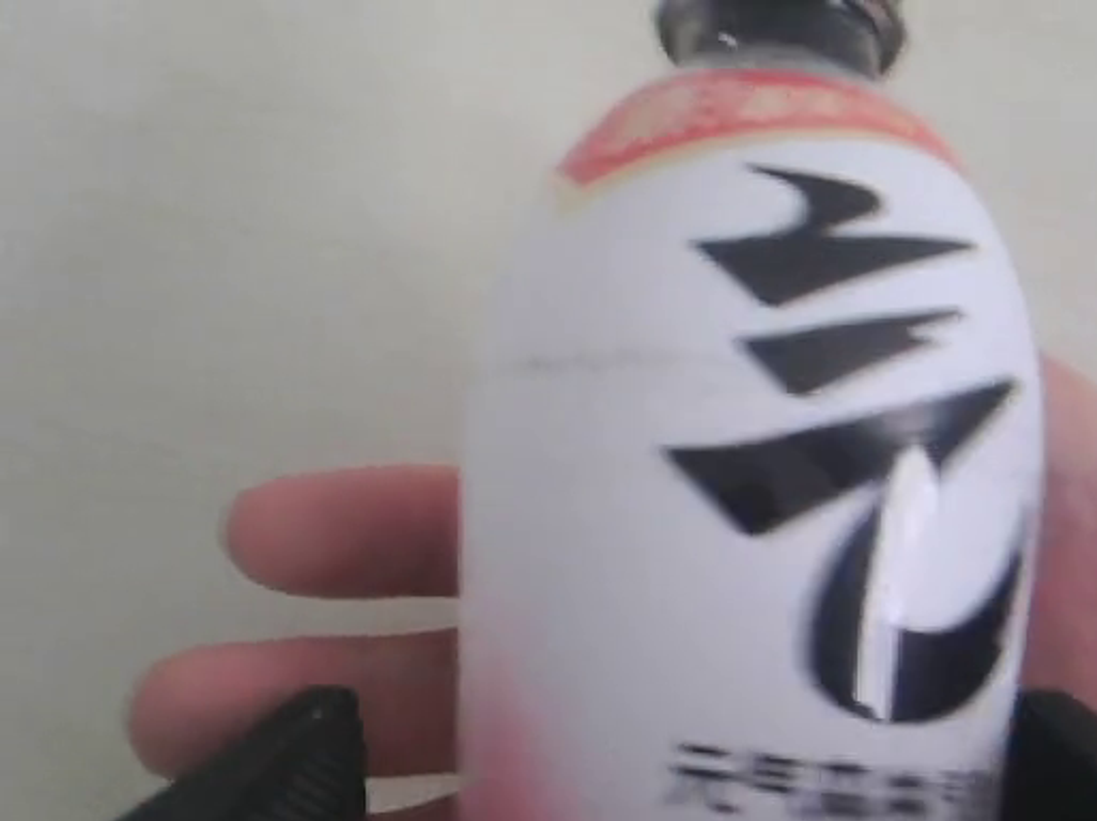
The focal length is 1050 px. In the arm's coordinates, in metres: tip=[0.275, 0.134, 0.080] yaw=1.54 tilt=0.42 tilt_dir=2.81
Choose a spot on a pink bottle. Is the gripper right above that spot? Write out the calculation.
Pink bottle: at (751, 537)
Spot straight below the gripper: (695, 768)
Offset right in the picture ≈ -0.001 m
Offset up in the picture ≈ 0.027 m
Picture right, in the arm's axes = (cos(yaw), sin(yaw)) = (cos(1.54), sin(1.54)) = (0.031, 1.000)
Picture up, in the arm's axes = (-sin(yaw), cos(yaw)) = (-1.000, 0.031)
Move = offset right * picture right + offset up * picture up = -0.001 * (0.031, 1.000) + 0.027 * (-1.000, 0.031) = (-0.027, 0.000) m
New position = tip + move = (0.275, 0.134) + (-0.027, 0.000) = (0.248, 0.134) m
Distance to move = sqrt((-0.027)^2 + 0.000^2) = 0.027 m
Lined up (within 0.02 m)? 0.027 >= 0.02, so no
